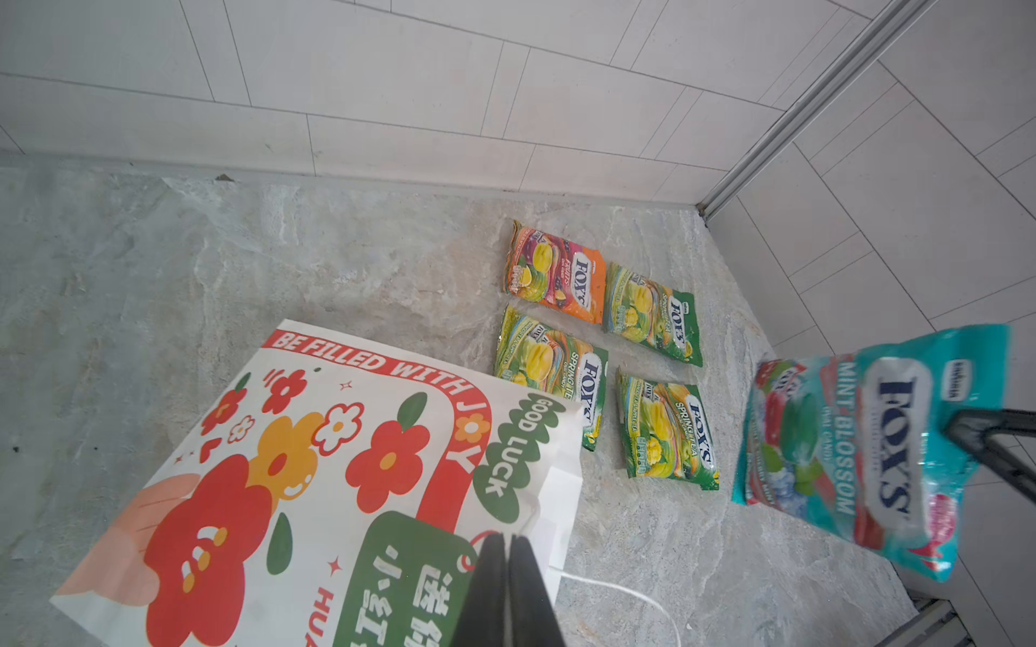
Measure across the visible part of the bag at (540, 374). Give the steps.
Physical span ≈ 16.2 cm
Opposite edges: (496, 354), (604, 403)
Span in pixels = sqrt((604 - 496)^2 + (403 - 354)^2) = 119 px
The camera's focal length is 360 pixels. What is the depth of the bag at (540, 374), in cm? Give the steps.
Depth = focal length * physical span / span in pixels = 360 * 16.2 / 119 = 49.0 cm
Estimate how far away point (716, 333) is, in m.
0.632
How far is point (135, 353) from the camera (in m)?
0.358
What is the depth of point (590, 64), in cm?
49.8
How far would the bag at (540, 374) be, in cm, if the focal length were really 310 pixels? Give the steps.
Depth = focal length * physical span / span in pixels = 310 * 16.2 / 119 = 42.2 cm
